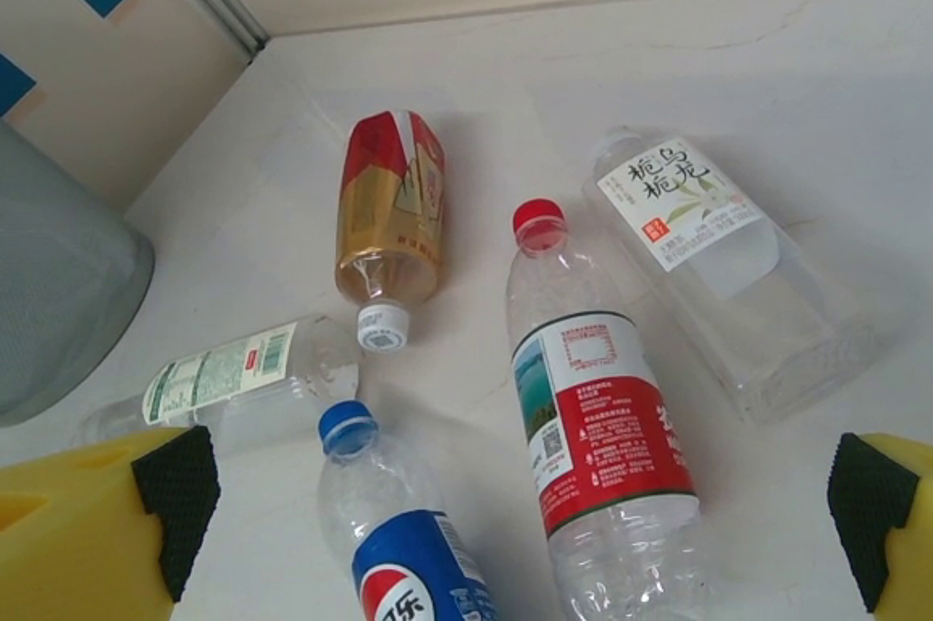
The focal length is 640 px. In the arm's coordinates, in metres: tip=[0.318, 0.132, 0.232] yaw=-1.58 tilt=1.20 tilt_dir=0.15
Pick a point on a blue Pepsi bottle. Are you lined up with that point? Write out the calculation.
Blue Pepsi bottle: at (405, 557)
Spot straight below the gripper: below the image
Offset right in the image ≈ -0.120 m
Offset up in the image ≈ 0.032 m
Image right, in the arm's axes = (cos(yaw), sin(yaw)) = (cos(-1.58), sin(-1.58)) = (-0.009, -1.000)
Image up, in the arm's axes = (-sin(yaw), cos(yaw)) = (1.000, -0.009)
Move = offset right × image right + offset up × image up = -0.120 × (-0.009, -1.000) + 0.032 × (1.000, -0.009) = (0.033, 0.120) m
Goal = tip + move = (0.318, 0.132) + (0.033, 0.120) = (0.351, 0.252) m
Length of the move = √(0.033² + 0.120²) = 0.124 m
Lined up (within 0.02 m)? 0.124 ≥ 0.02, so no
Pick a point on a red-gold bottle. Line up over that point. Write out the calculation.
Red-gold bottle: at (389, 210)
Spot straight below the gripper: below the image
Offset right in the image ≈ -0.158 m
Offset up in the image ≈ 0.241 m
Image right, in the arm's axes = (cos(yaw), sin(yaw)) = (cos(-1.58), sin(-1.58)) = (-0.009, -1.000)
Image up, in the arm's axes = (-sin(yaw), cos(yaw)) = (1.000, -0.009)
Move = offset right × image right + offset up × image up = -0.158 × (-0.009, -1.000) + 0.241 × (1.000, -0.009) = (0.242, 0.156) m
Goal = tip + move = (0.318, 0.132) + (0.242, 0.156) = (0.560, 0.288) m
Length of the move = √(0.242² + 0.156²) = 0.288 m
Lined up already (within 0.02 m)? 0.288 ≥ 0.02, so no
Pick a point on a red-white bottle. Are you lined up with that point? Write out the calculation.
Red-white bottle: at (589, 418)
Spot straight below the gripper: below the image
Offset right in the image ≈ -0.036 m
Offset up in the image ≈ 0.080 m
Image right, in the arm's axes = (cos(yaw), sin(yaw)) = (cos(-1.58), sin(-1.58)) = (-0.009, -1.000)
Image up, in the arm's axes = (-sin(yaw), cos(yaw)) = (1.000, -0.009)
Move = offset right × image right + offset up × image up = -0.036 × (-0.009, -1.000) + 0.080 × (1.000, -0.009) = (0.080, 0.035) m
Goal = tip + move = (0.318, 0.132) + (0.080, 0.035) = (0.398, 0.167) m
Length of the move = √(0.080² + 0.035²) = 0.087 m
Lined up (within 0.02 m)? 0.087 ≥ 0.02, so no
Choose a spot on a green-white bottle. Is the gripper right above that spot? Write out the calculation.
Green-white bottle: at (228, 370)
Spot straight below the gripper: below the image
Offset right in the image ≈ -0.251 m
Offset up in the image ≈ 0.143 m
Image right, in the arm's axes = (cos(yaw), sin(yaw)) = (cos(-1.58), sin(-1.58)) = (-0.009, -1.000)
Image up, in the arm's axes = (-sin(yaw), cos(yaw)) = (1.000, -0.009)
Move = offset right × image right + offset up × image up = -0.251 × (-0.009, -1.000) + 0.143 × (1.000, -0.009) = (0.145, 0.250) m
Goal = tip + move = (0.318, 0.132) + (0.145, 0.250) = (0.463, 0.382) m
Length of the move = √(0.145² + 0.250²) = 0.289 m
Lined up (within 0.02 m)? 0.289 ≥ 0.02, so no
